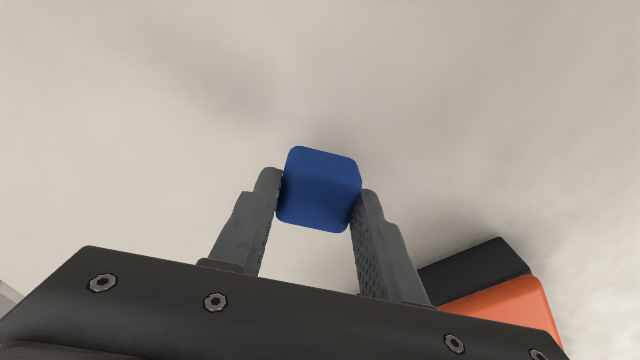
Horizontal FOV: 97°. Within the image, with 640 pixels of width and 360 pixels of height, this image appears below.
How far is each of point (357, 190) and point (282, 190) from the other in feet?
0.121

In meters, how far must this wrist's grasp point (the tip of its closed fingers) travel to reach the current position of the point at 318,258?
0.120

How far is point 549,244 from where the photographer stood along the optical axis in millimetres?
248

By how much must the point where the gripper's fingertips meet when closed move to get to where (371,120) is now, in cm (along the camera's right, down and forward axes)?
(3.8, -5.0, 4.7)

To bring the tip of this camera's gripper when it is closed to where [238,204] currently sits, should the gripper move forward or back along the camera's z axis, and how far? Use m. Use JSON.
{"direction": "back", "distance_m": 0.045}

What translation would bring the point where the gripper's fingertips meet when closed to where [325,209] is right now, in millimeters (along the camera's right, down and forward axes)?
(4, 7, -10)

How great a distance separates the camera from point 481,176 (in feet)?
0.718

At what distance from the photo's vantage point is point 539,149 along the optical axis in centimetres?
20.9

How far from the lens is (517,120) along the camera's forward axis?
200 mm

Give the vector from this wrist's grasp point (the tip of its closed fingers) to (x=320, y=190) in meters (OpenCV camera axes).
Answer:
(0.002, -0.003, -0.015)

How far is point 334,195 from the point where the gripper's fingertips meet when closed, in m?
0.016

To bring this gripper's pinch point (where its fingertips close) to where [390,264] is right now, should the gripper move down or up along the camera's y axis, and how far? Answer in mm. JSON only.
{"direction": "down", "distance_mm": 22}

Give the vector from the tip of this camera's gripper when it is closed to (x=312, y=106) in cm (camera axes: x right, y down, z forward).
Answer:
(-0.4, -5.8, 4.3)

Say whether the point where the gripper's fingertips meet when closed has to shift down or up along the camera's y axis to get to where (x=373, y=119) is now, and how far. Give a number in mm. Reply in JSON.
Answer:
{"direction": "up", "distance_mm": 50}

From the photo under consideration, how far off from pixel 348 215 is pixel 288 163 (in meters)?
0.040

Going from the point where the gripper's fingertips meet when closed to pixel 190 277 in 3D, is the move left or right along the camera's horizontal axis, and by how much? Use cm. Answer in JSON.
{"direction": "left", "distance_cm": 2.5}

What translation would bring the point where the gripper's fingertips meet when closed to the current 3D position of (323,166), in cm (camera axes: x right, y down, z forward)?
(0.3, -1.4, -1.4)

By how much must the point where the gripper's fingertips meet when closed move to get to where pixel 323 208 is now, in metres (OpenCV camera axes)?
(0.003, 0.007, -0.010)

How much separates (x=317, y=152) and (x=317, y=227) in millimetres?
40

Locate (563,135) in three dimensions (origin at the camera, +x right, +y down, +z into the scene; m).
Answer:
(0.175, -0.032, 0.204)
